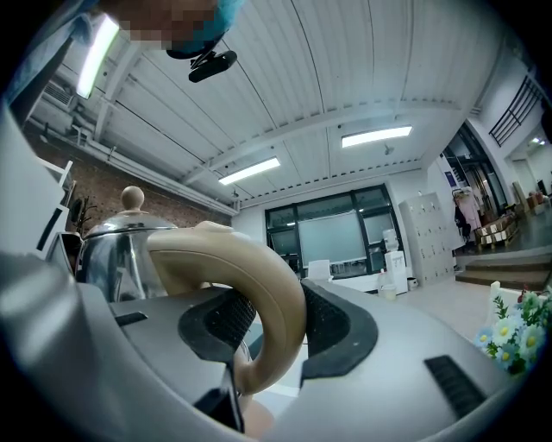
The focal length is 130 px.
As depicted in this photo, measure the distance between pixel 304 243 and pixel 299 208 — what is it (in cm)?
98.1

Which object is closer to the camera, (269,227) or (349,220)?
(349,220)

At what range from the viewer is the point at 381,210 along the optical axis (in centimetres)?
282.5

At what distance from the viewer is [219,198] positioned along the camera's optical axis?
364.2 cm

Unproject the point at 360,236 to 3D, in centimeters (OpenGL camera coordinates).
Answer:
(201.6, -47.4, -289.1)

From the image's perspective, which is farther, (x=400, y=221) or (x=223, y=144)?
(x=400, y=221)

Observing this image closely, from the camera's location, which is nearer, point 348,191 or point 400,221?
point 400,221

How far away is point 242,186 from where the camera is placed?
3.19m

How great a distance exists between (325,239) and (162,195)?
12.550 ft

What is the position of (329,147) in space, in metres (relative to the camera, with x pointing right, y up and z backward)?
(0.942, 1.284, -2.150)

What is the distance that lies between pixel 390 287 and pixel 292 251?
2.32 m

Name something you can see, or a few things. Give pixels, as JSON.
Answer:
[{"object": "curved handle", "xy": [276, 303]}]

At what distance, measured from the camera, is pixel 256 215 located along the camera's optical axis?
385.9 cm

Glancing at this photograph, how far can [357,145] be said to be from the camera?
2.08m

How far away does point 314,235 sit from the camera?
10.909ft

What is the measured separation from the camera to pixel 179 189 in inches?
89.47

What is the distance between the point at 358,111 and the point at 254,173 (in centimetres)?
179.4

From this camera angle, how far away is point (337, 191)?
3.26 metres
